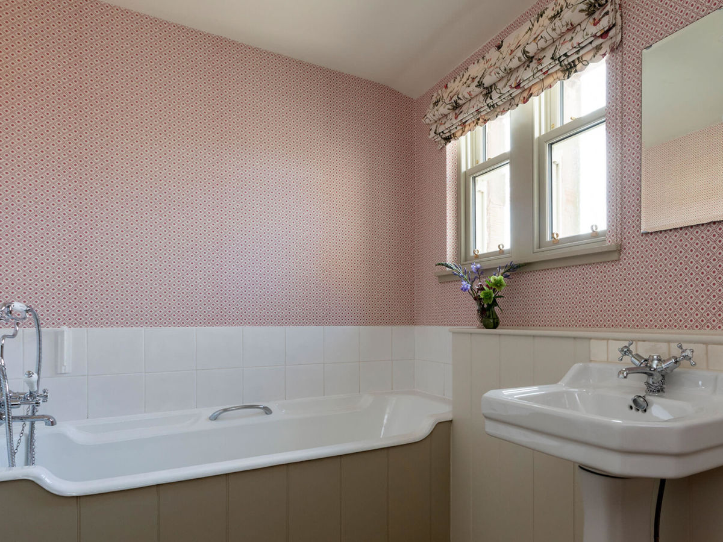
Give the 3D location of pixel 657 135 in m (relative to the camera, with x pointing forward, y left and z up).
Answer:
(1.70, -1.03, 0.47)

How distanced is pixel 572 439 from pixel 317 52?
2.53 m

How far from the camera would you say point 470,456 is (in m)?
2.17

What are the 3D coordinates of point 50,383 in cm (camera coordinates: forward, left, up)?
(227, 139, -51)

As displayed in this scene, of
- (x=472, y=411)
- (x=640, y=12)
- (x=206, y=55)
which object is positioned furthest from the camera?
(x=206, y=55)

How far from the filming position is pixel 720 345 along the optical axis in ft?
4.22

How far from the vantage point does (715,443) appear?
1.02m

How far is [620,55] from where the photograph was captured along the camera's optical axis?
1.86 metres

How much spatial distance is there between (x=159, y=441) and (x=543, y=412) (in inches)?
72.3

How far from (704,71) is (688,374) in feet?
3.20

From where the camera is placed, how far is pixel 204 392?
2.59m

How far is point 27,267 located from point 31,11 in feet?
3.88

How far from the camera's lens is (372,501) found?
2.05 m

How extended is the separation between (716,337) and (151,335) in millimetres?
2314

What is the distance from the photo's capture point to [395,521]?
2117mm

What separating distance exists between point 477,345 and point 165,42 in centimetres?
220

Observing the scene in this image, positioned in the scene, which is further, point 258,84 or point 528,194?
point 258,84

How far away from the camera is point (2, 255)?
224cm

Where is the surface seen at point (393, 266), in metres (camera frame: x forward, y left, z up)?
(3.22, -0.21, 0.03)

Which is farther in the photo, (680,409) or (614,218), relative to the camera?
(614,218)

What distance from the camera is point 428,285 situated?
3.16 metres

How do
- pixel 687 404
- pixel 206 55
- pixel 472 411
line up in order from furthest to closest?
pixel 206 55 > pixel 472 411 > pixel 687 404

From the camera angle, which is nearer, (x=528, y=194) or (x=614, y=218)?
(x=614, y=218)
